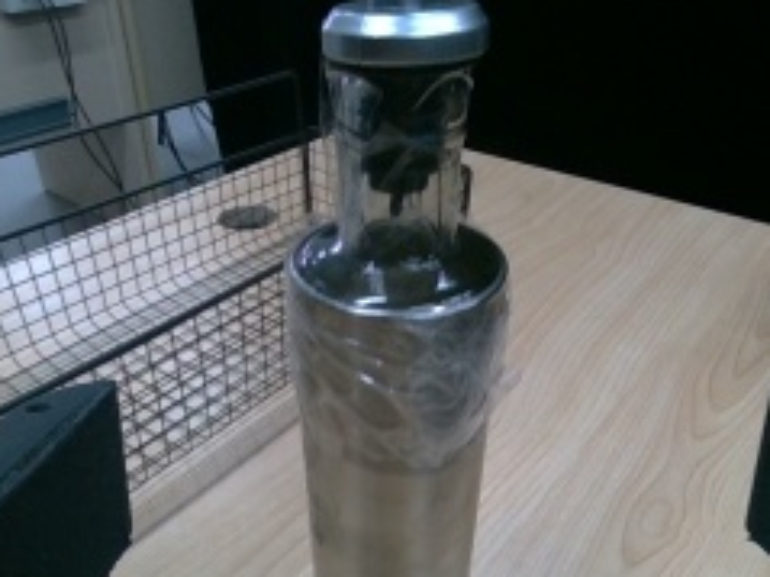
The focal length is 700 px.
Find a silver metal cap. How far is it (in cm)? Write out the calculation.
Position in the image: (439, 33)
Endpoints: (323, 36), (487, 30)
Apparent size = √((487 − 323)² + (36 − 30)²) = 164 px
True size ≈ 3.3 cm
Depth = focal length × true size ÷ apparent size = 700 × 3.3 ÷ 164 = 14.1 cm
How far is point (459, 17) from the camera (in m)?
0.136
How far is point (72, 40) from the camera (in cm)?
149.6
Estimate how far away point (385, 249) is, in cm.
16.2
